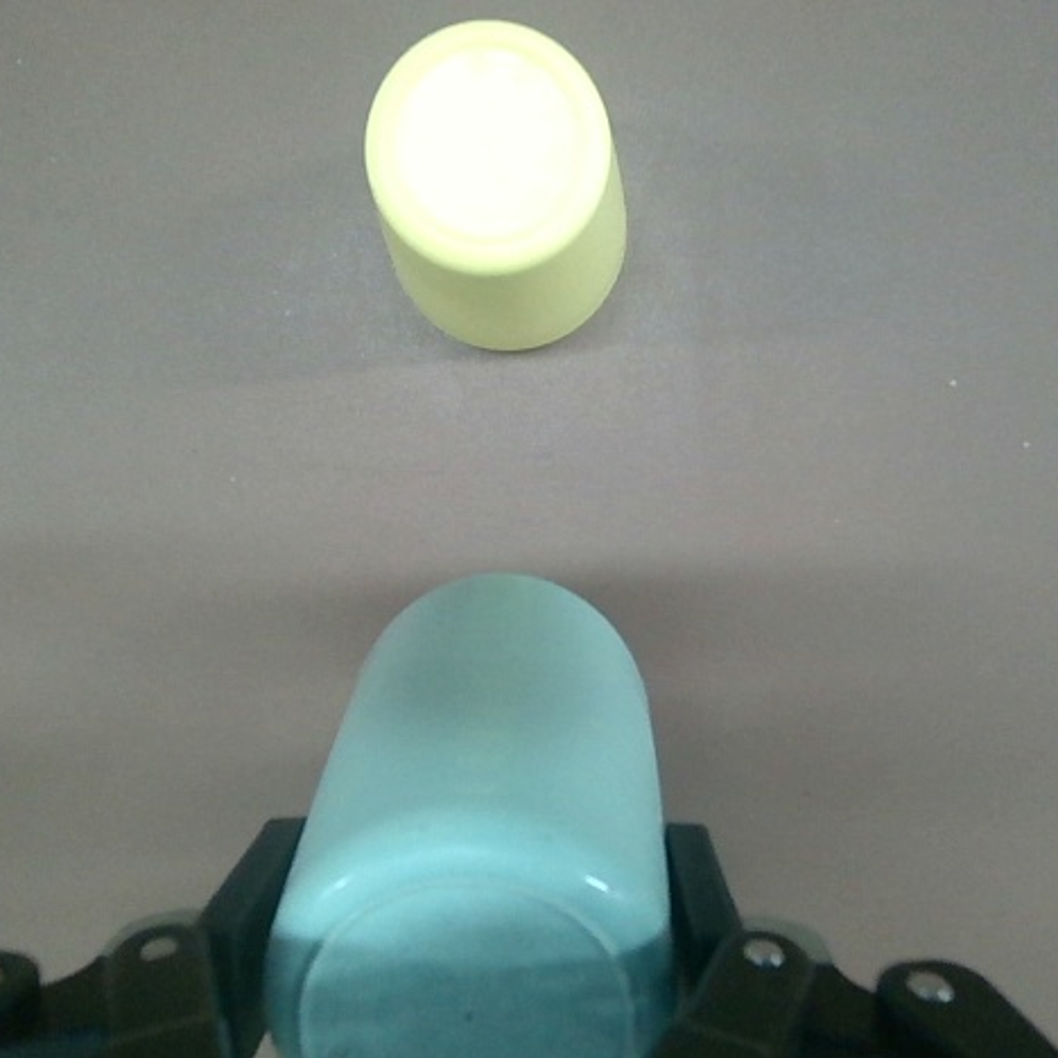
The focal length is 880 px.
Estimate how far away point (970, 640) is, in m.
0.294
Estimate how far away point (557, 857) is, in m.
0.113
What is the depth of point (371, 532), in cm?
29.2
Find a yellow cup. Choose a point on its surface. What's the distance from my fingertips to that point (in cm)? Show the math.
Where the fingertips would meet: at (492, 864), depth ≈ 16.4 cm
Yellow cup: at (487, 136), depth ≈ 19.7 cm
Ahead = object depth − fingertip depth = 19.7 − 16.4 = 3.3 cm
Right of the fingertips ≈ -0.4 cm
Down from the fingertips ≈ -15.3 cm
Distance = √(ahead² + right² + down²) = √(3.3² + (-0.4)² + (-15.3)²) = 15.7 cm
